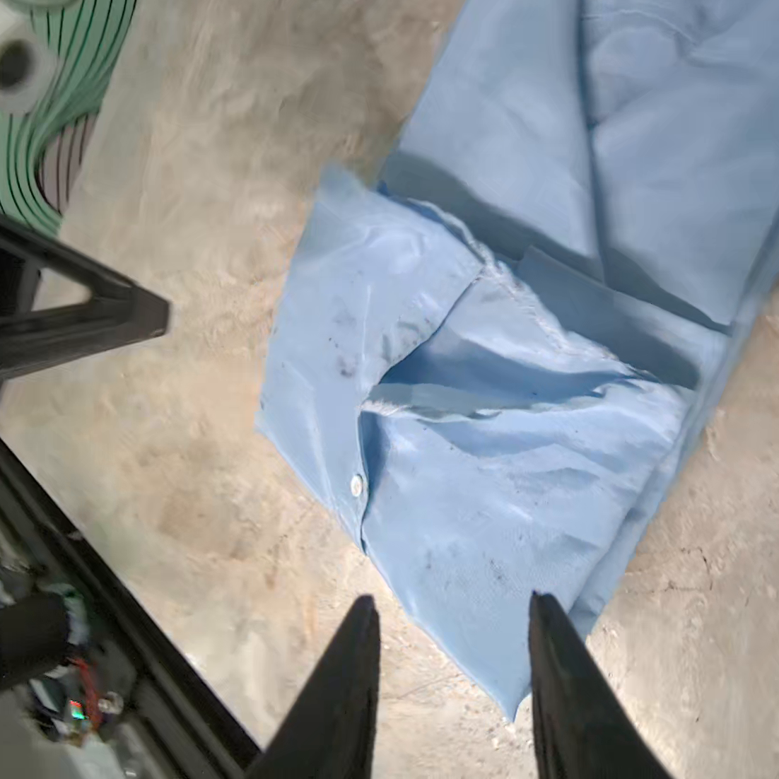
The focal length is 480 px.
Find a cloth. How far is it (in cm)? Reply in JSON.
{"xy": [519, 306], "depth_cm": 22.0}
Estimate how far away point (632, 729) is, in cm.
6.2
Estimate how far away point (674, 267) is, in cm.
24.4
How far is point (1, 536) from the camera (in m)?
0.503
